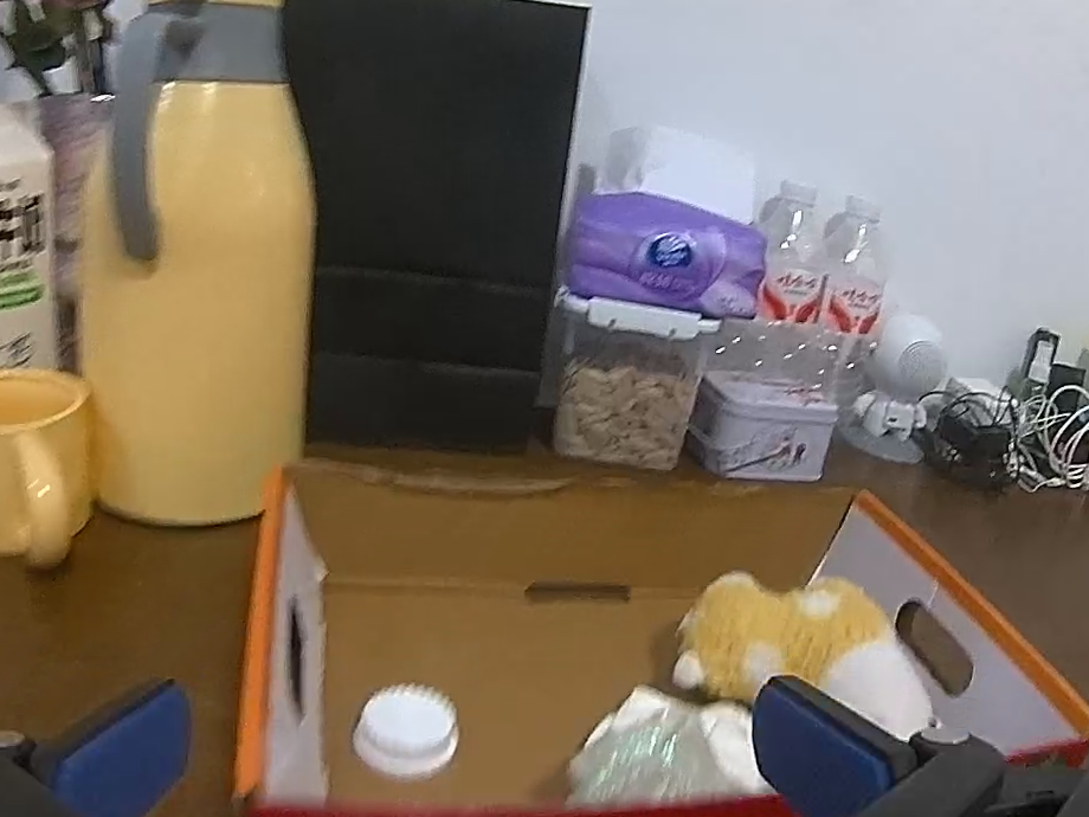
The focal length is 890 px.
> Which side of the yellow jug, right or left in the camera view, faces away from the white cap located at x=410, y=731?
left
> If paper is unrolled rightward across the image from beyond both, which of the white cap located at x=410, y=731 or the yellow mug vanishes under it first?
the yellow mug
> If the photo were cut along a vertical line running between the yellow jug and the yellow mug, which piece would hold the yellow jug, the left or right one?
right
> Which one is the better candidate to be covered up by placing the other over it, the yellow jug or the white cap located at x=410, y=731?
the white cap
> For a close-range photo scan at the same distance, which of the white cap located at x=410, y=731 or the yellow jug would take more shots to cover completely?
the yellow jug
